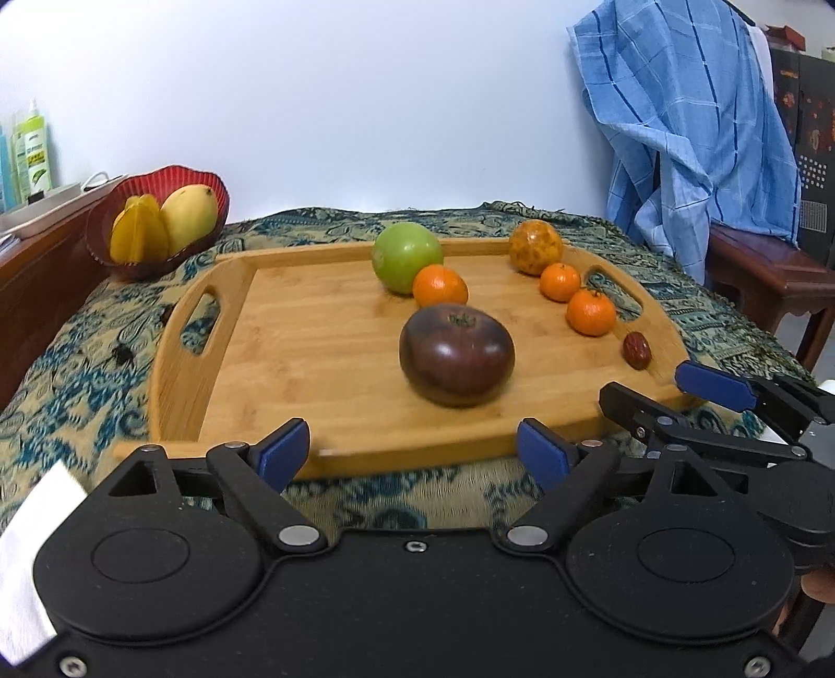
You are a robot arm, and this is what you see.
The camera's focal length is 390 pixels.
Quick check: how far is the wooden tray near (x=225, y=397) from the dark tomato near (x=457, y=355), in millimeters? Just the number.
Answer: 146
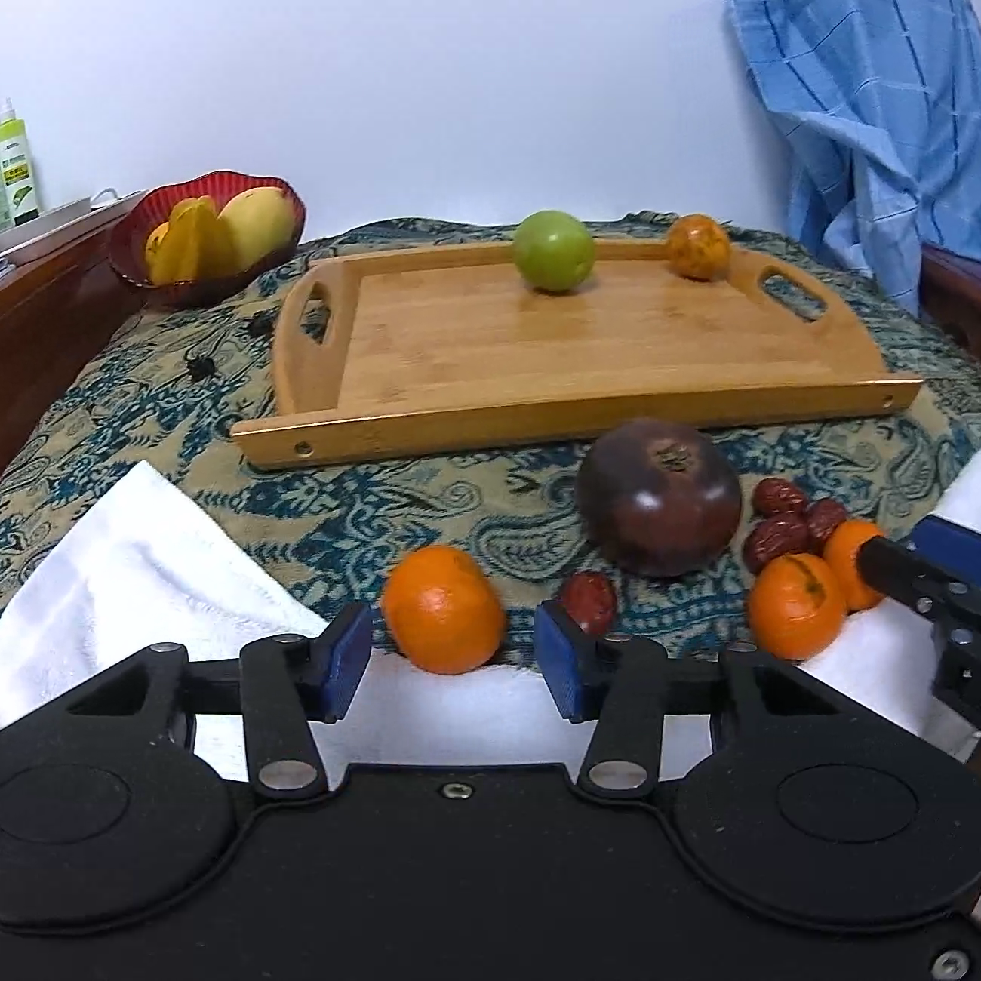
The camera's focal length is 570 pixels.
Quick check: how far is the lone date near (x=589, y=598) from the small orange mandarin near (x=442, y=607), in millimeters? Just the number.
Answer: 58
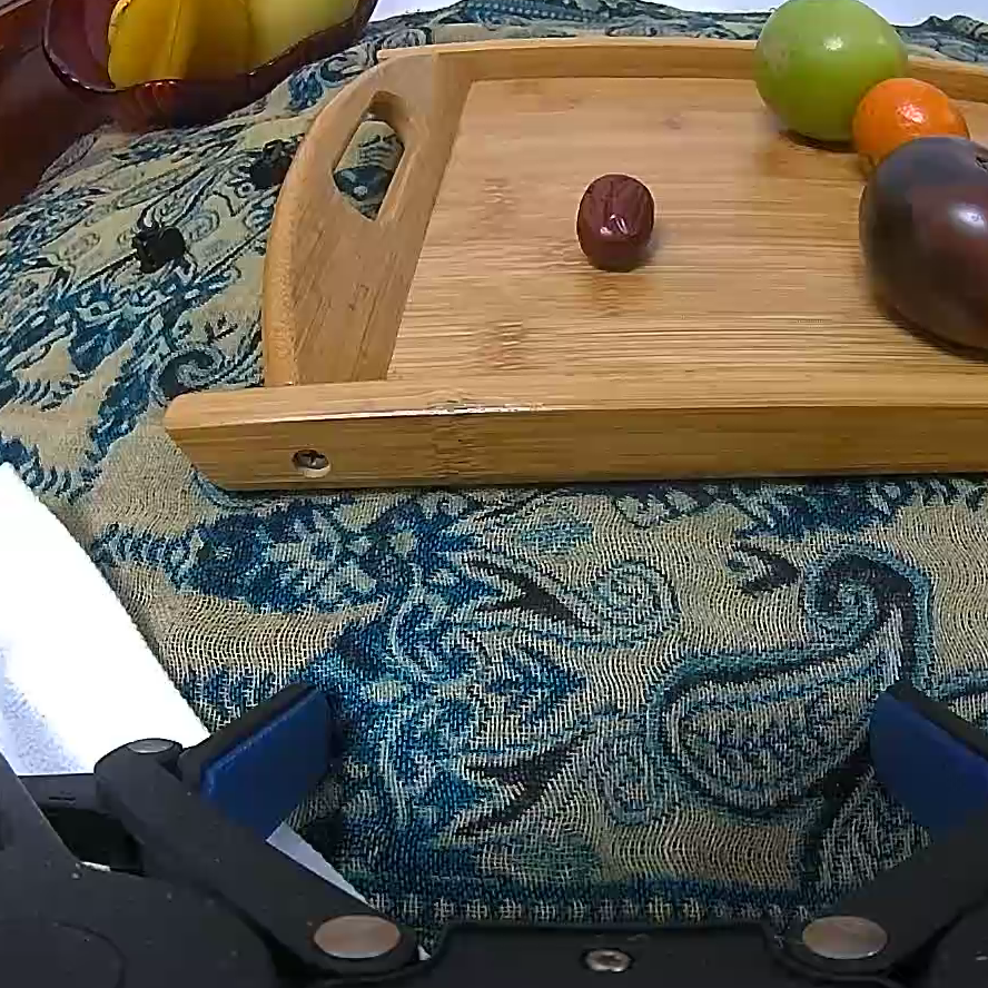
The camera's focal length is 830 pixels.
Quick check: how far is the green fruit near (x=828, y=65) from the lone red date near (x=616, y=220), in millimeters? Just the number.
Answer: 116
